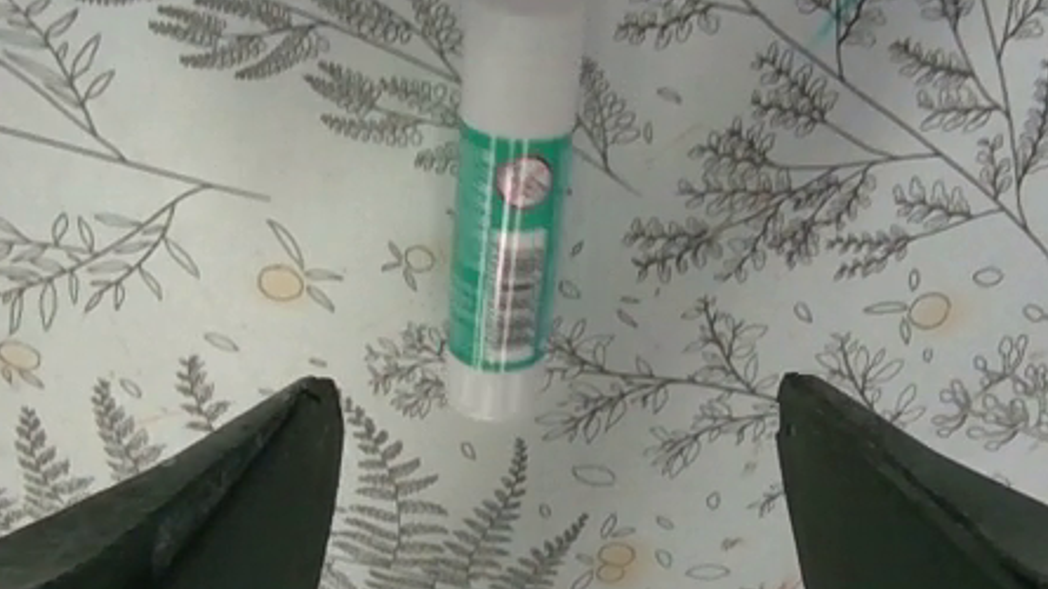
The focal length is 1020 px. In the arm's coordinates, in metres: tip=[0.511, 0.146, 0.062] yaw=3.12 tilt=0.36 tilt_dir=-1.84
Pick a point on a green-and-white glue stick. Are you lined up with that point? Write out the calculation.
Green-and-white glue stick: pixel (512, 236)
Spot straight below the gripper: (536, 248)
Error right in the picture ≈ -0.005 m
Error up in the picture ≈ 0.003 m
Picture right, in the arm's axes = (cos(yaw), sin(yaw)) = (cos(3.12), sin(3.12)) = (-1.000, 0.022)
Picture up, in the arm's axes = (-sin(yaw), cos(yaw)) = (-0.022, -1.000)
Move = error right × picture right + error up × picture up = -0.005 × (-1.000, 0.022) + 0.003 × (-0.022, -1.000) = (0.005, -0.003) m
Goal = tip + move = (0.511, 0.146) + (0.005, -0.003) = (0.516, 0.143) m
Distance to move = √(0.005² + (-0.003)²) = 0.006 m
Lined up (within 0.02 m)? 0.006 < 0.02, so yes
